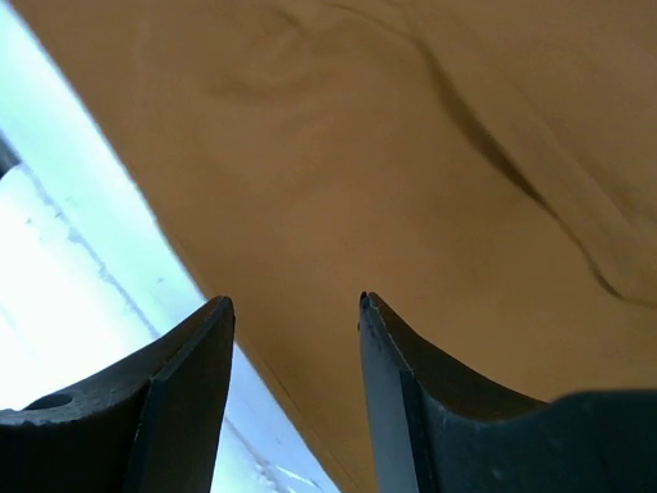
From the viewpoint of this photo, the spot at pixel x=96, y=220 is 37.2 cm away.
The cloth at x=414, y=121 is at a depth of 29.4 cm.
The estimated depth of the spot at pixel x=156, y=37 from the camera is 35.7 cm.
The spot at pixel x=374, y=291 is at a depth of 30.1 cm.
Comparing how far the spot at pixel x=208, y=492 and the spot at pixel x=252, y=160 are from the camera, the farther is the spot at pixel x=252, y=160.
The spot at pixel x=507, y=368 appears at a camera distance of 27.6 cm.
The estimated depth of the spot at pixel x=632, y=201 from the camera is 25.5 cm.
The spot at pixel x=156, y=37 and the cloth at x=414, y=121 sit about 20.0 cm from each other.
